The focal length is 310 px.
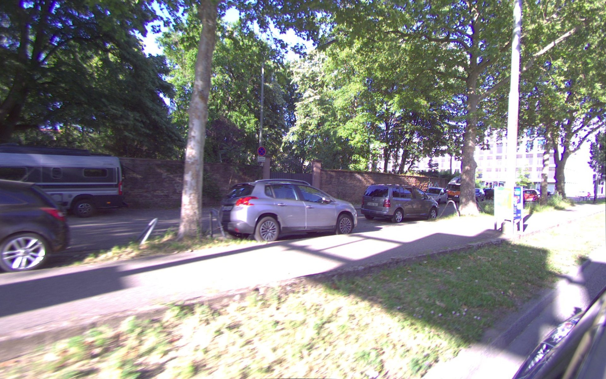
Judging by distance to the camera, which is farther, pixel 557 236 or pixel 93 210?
pixel 93 210

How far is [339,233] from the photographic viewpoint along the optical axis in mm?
8025

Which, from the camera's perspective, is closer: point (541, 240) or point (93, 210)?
point (541, 240)

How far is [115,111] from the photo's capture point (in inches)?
649

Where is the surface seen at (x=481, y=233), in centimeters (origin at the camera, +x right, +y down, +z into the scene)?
(481, 120, 824)

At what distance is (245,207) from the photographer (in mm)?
7126

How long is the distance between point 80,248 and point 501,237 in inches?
369

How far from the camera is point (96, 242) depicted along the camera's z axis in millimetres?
7468

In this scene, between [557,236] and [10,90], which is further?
[10,90]

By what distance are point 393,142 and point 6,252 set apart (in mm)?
32397

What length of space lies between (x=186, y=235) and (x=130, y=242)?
110cm

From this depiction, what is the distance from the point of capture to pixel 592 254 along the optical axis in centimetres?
659

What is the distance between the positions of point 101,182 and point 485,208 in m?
18.5

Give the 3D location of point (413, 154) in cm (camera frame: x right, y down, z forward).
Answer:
(1363, -356, 3728)

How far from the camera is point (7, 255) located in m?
4.76

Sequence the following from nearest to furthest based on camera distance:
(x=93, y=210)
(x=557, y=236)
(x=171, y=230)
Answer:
(x=171, y=230), (x=557, y=236), (x=93, y=210)

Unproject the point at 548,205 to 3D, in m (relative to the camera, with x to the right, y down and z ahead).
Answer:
(15.50, 1.17, 19.45)

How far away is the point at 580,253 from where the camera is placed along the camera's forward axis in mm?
6597

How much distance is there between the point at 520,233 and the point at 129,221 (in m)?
11.9

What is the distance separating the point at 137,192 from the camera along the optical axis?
53.5 feet

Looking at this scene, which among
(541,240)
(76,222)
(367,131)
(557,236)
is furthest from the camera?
(367,131)

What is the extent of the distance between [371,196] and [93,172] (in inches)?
466

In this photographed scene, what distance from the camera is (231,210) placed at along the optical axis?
7.42m
